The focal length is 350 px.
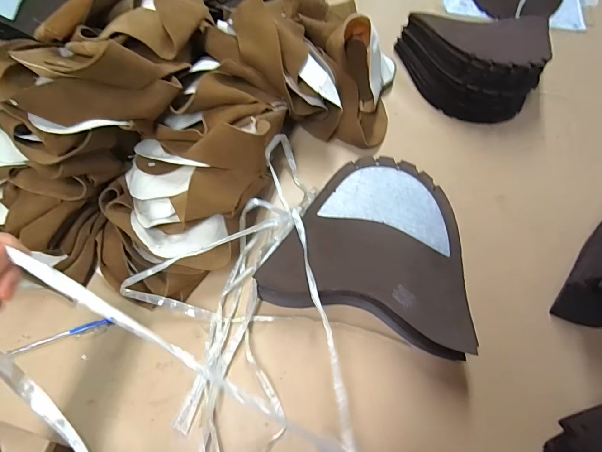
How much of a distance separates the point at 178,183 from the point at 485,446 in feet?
1.520

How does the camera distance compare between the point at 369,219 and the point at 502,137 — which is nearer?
the point at 369,219

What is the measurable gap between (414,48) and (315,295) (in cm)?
50.0

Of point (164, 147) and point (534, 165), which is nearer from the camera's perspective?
point (164, 147)

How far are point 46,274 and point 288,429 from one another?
299 millimetres

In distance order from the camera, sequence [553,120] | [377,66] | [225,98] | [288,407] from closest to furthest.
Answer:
[288,407] → [225,98] → [377,66] → [553,120]

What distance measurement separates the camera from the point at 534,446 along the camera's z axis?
0.399 m

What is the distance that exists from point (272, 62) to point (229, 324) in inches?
13.71

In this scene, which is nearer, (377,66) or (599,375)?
(599,375)

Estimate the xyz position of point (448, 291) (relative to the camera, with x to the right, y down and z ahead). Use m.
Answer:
(0.168, 0.075, 0.412)

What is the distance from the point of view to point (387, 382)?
1.381ft

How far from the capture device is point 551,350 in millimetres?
447

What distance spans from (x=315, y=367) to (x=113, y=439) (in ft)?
0.761

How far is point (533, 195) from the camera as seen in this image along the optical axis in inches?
22.05

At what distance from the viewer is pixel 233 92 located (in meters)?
0.454

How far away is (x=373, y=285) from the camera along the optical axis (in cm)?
41.7

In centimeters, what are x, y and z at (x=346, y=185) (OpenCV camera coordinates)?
(5.8, -5.3, 45.9)

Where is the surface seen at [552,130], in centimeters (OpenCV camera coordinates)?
(42.5, -16.2, 61.9)

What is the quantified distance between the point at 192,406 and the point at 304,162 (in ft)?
1.258

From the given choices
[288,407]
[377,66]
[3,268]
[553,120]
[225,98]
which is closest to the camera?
[3,268]

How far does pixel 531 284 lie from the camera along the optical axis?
1.602 ft

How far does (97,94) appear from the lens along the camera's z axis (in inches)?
15.41

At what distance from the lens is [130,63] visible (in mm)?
375
